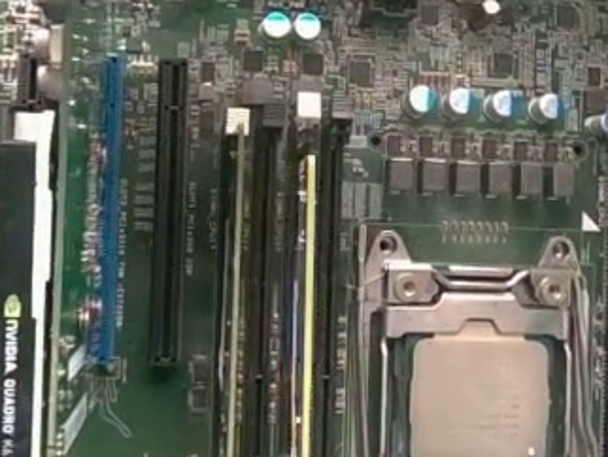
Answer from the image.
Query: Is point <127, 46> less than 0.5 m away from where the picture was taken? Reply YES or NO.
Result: YES
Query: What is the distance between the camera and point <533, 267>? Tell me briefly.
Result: 0.239 m from the camera.
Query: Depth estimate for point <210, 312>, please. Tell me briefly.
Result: Roughly 0.228 m from the viewpoint.
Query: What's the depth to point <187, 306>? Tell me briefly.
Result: 0.227 m, roughly.
